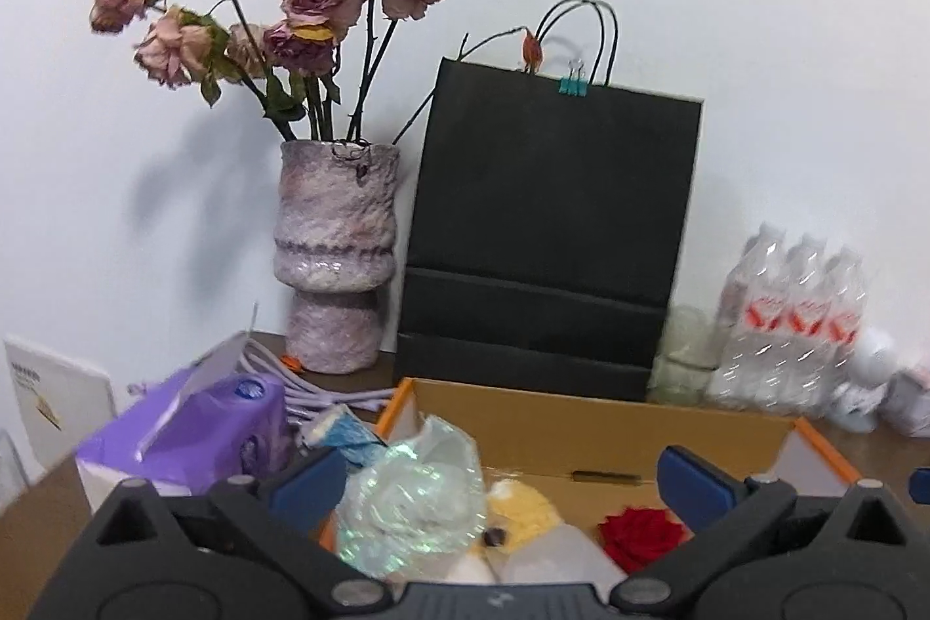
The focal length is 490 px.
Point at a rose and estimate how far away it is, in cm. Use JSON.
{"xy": [643, 533], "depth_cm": 27.9}
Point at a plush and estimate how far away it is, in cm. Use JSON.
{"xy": [521, 507], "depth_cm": 26.2}
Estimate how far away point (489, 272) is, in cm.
45.4
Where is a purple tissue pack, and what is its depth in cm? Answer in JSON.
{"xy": [193, 441], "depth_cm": 23.3}
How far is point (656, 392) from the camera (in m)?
0.563
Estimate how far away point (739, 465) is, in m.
0.379
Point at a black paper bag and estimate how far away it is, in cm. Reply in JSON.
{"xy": [547, 238], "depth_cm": 44.5}
